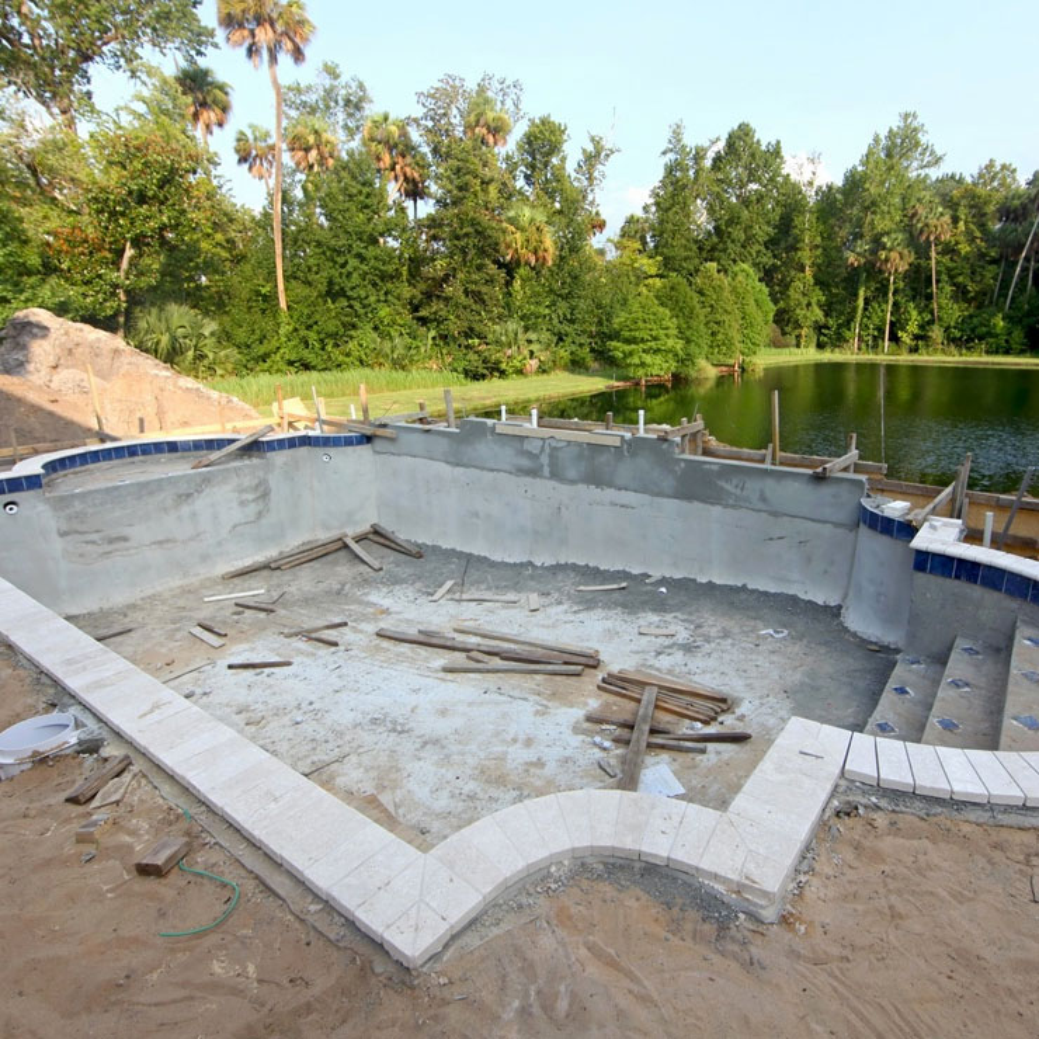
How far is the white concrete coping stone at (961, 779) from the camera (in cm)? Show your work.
Edge pixels: (936, 748), (986, 803)
Real span ≈ 38.1 cm
Span in the image = √((986 − 936)² + (803 − 748)²) = 74 px
Focal length ≈ 690 px
Depth = focal length × real span / span in the image = 690 × 38.1 / 74 = 355.3 cm
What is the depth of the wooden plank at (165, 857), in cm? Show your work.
Edge pixels: (140, 875), (185, 837)
Real span ≈ 26.4 cm
Span in the image = √((185 − 140)² + (875 − 837)²) = 59 px
Depth = focal length × real span / span in the image = 690 × 26.4 / 59 = 308.7 cm
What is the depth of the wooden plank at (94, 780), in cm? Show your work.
Edge pixels: (70, 804), (128, 754)
Real span ≈ 40.3 cm
Span in the image = √((128 − 70)² + (804 − 754)²) = 77 px
Depth = focal length × real span / span in the image = 690 × 40.3 / 77 = 361.1 cm
